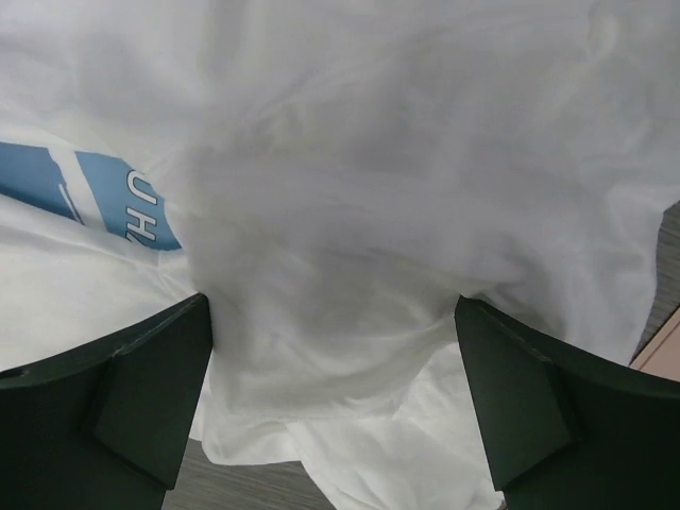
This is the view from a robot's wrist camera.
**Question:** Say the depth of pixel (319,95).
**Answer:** About 0.124m

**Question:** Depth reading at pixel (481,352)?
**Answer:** About 0.122m

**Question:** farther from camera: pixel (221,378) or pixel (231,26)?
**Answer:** Pixel (221,378)

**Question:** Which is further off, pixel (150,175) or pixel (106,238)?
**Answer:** Pixel (106,238)

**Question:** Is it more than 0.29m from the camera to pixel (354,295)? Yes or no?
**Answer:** No

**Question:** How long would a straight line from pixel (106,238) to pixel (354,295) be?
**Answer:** About 0.101m

